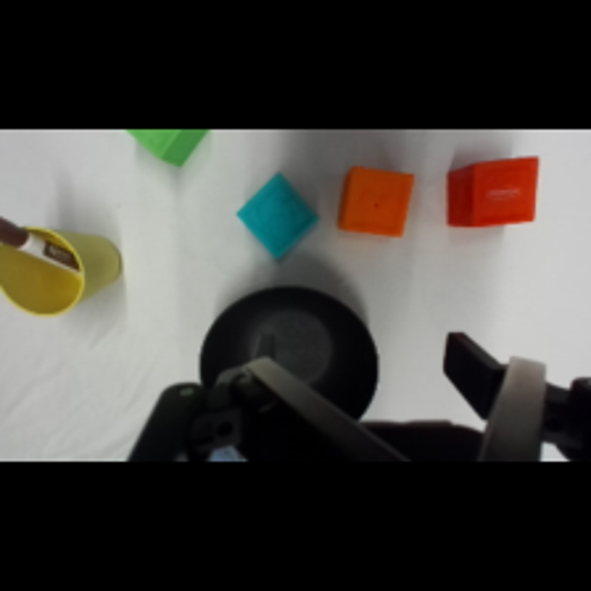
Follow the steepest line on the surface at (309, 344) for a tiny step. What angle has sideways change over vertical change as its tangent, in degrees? 89
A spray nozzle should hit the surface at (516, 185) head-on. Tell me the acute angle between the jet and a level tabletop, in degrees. 87
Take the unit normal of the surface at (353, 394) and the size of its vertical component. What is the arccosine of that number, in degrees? 68
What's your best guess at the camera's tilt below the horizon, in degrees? 79
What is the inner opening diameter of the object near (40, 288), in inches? 2.8
